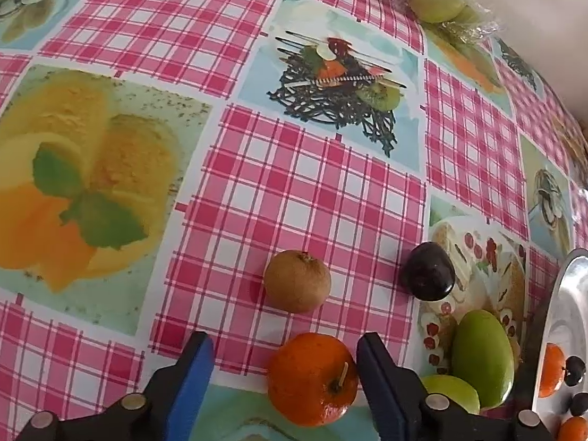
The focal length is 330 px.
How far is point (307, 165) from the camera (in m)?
0.16
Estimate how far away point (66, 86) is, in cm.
12.7
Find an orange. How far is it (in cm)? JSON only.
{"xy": [312, 375], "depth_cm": 11.0}
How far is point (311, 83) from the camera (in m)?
0.17
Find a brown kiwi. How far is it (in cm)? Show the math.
Position in the image: (297, 282)
Edge pixels: (263, 281), (331, 281)
Span in the image = 331 - 263 = 68 px
Real span ≈ 2.6 cm
Depth = focal length * real span / span in the image = 330 * 2.6 / 68 = 12.6 cm
